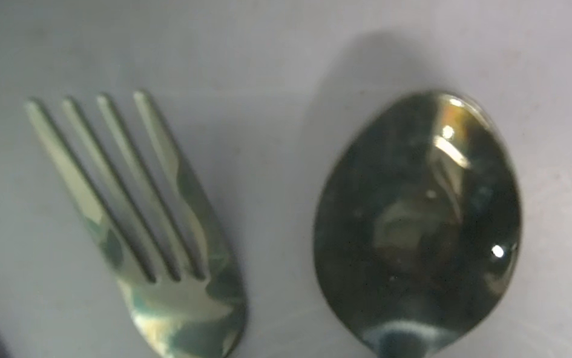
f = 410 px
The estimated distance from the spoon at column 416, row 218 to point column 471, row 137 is 0.7 inches.
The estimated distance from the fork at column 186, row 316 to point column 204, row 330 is 0.2 inches.
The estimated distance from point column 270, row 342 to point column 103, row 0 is 2.6 inches.
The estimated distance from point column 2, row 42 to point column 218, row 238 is 1.7 inches.
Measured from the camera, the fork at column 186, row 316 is 3.5 inches away.
